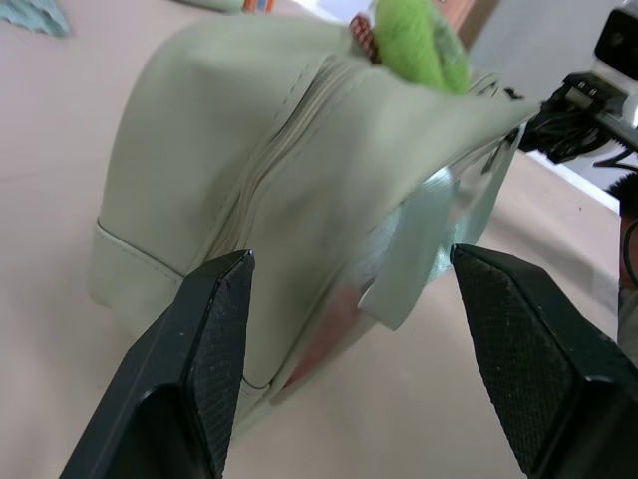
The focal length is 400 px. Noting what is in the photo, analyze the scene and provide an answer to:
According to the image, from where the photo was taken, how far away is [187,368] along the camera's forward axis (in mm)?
59

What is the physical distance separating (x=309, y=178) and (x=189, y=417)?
7.2 centimetres

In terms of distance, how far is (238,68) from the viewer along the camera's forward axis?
0.117 meters

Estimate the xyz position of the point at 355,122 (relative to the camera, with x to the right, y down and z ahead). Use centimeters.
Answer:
(1.0, -3.2, 10.5)

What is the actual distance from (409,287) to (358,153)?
0.167 feet

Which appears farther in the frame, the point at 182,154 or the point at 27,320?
the point at 27,320

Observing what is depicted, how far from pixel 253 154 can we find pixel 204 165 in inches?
0.78

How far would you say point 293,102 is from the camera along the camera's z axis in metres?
0.109

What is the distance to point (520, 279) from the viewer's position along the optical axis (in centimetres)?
7.5

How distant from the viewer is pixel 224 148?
0.125 metres

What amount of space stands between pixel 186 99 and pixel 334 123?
0.053 meters

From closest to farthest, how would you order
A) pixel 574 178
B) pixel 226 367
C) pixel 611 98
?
pixel 226 367 → pixel 611 98 → pixel 574 178

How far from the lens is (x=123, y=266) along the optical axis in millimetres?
146

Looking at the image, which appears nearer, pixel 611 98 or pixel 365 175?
pixel 365 175

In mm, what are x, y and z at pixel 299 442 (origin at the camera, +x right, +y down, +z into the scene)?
(-9, 93, 180)

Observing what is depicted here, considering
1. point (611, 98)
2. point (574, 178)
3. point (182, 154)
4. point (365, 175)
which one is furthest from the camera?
point (574, 178)

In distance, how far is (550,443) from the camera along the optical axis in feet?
0.206

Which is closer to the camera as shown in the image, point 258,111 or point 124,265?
point 258,111

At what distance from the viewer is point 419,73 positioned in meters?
0.129

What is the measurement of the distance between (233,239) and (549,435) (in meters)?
0.095

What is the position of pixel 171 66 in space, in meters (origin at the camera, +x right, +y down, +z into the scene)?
(-0.048, -0.057, 0.127)

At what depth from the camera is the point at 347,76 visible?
108 millimetres

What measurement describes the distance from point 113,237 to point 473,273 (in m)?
0.124
